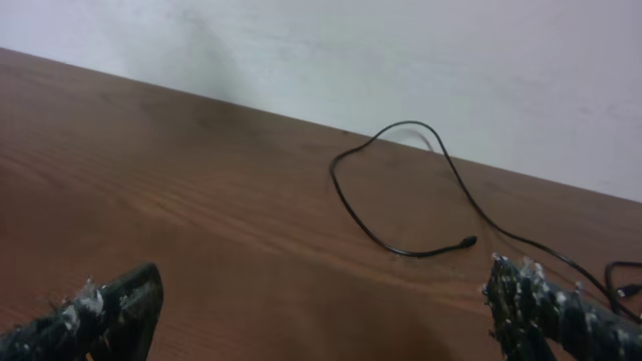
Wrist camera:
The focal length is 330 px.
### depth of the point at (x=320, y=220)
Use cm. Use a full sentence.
From the lens, the point at (x=320, y=220) is about 38.2 cm away.

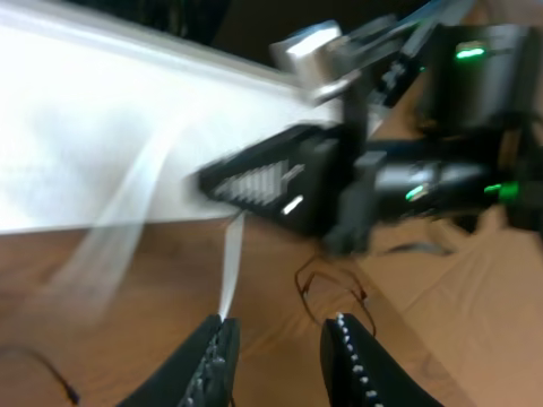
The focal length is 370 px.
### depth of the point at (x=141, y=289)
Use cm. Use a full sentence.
From the lens, the point at (x=141, y=289) is about 68.0 cm away.

